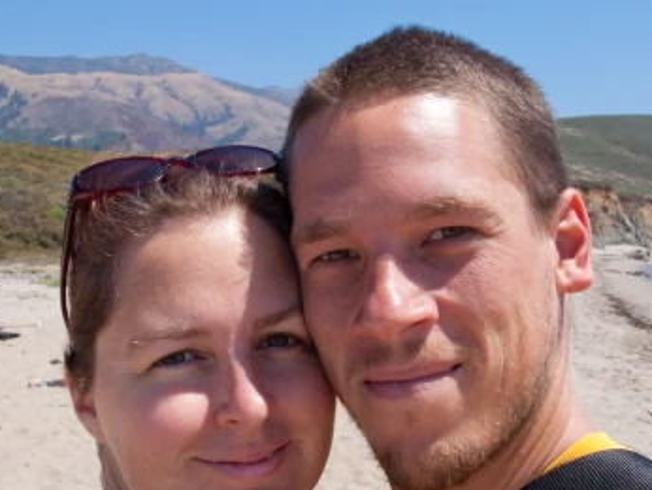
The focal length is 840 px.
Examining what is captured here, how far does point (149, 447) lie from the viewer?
1.56 m

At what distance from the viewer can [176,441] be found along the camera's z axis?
154 centimetres

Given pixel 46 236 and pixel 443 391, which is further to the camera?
pixel 46 236

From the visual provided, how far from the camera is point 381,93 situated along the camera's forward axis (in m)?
1.73

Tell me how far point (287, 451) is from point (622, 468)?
63 cm

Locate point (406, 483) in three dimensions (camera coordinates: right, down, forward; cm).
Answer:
(16, 46, 161)

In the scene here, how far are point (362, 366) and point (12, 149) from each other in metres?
53.9

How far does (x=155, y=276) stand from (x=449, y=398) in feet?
1.99

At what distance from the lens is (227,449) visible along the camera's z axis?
1.57 meters

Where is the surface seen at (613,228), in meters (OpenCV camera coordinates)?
(22.17, -1.20, 64.71)

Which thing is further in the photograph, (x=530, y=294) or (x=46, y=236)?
(x=46, y=236)

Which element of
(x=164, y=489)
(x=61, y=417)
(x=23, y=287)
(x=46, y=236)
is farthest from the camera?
(x=46, y=236)

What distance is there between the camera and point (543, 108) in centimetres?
187

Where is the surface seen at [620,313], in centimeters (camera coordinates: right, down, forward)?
(961, 225, 2722)

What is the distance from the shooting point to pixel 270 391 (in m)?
1.63

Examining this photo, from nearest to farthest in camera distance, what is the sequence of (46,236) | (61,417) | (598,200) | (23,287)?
(61,417) < (23,287) < (46,236) < (598,200)

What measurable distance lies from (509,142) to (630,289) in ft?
120

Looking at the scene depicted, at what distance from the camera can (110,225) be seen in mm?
1688

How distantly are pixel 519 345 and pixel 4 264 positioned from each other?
27.8m

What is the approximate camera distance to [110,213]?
1703 millimetres

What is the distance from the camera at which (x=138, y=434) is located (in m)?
1.56

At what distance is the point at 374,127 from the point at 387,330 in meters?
0.41
